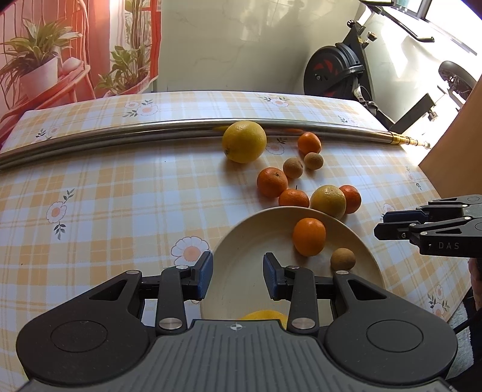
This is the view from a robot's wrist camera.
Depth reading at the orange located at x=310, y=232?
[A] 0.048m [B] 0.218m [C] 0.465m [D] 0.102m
[B]
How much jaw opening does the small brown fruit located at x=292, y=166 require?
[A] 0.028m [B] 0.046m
[A]
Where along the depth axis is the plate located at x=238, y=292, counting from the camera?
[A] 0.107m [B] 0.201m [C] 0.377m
[B]
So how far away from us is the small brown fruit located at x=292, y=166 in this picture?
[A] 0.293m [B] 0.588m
[A]
